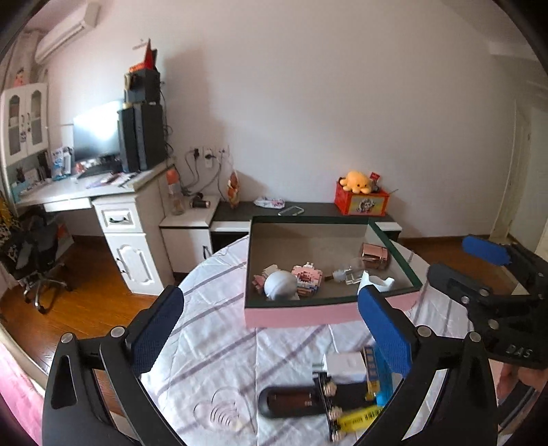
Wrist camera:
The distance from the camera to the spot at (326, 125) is 1.19 m.
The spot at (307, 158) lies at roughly 1.30 m from the camera.
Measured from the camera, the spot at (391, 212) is 1.52 m away.
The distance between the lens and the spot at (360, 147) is 1.27 m.
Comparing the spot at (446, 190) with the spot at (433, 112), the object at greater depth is the spot at (446, 190).
